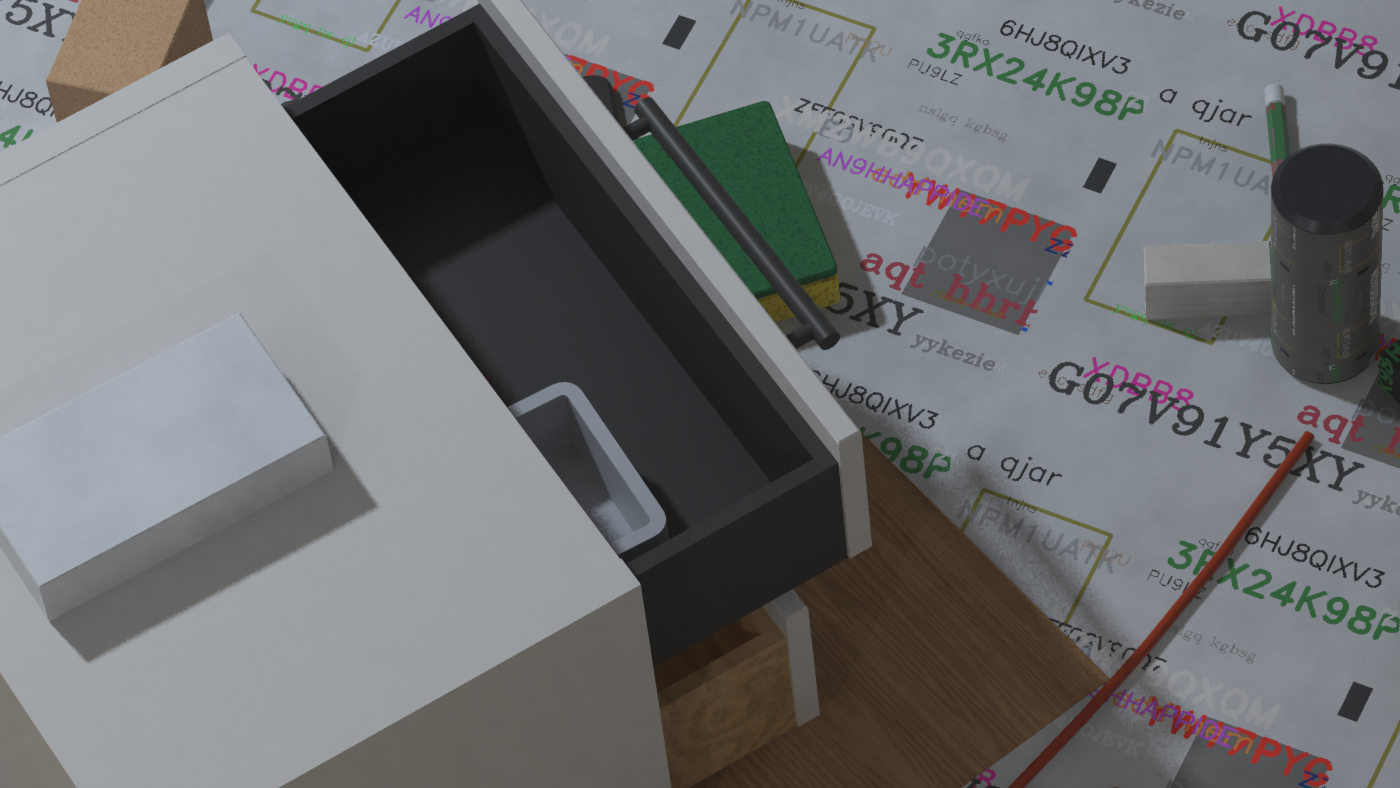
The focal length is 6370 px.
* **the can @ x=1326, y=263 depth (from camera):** 3.02 metres
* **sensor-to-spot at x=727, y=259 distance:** 3.14 metres
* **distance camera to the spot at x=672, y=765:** 2.97 metres
